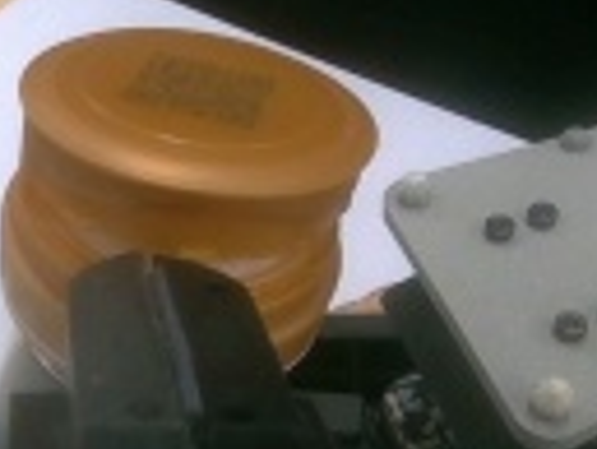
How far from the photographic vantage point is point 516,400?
148mm

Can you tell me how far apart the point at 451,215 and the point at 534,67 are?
2.498 feet

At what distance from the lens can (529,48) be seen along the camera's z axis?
0.900m

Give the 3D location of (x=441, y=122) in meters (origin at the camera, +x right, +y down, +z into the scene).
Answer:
(0.070, -0.052, 0.561)

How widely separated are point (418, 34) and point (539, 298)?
79.7 centimetres

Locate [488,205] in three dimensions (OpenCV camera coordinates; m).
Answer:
(0.029, -0.003, 0.175)

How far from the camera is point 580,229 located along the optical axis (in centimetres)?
17.0

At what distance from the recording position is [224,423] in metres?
0.079

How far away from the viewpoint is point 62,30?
544 mm

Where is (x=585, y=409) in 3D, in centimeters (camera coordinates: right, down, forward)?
(3.7, 2.5, 14.7)

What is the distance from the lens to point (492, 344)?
155 millimetres

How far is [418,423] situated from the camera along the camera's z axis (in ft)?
0.668

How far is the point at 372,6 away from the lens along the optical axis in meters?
0.941

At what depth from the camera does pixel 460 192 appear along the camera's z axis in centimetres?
17.7
